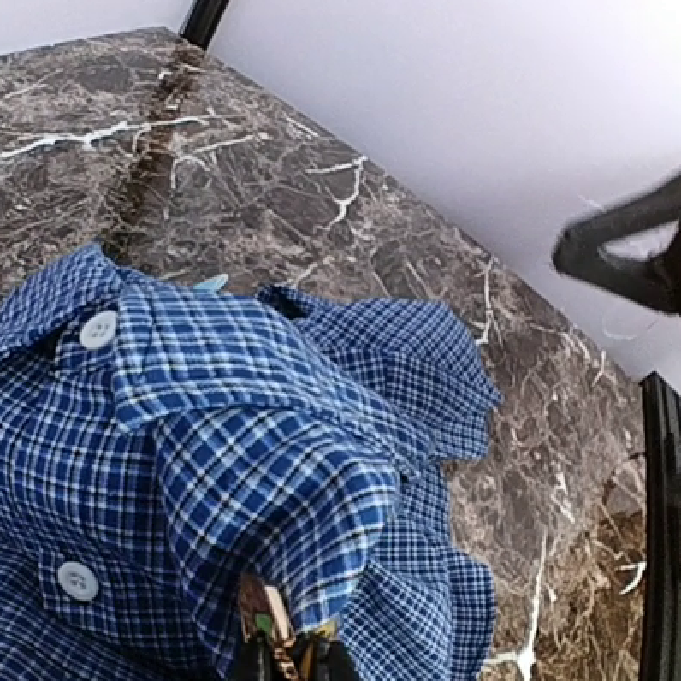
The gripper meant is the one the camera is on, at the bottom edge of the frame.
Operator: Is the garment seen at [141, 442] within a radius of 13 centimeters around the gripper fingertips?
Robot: yes
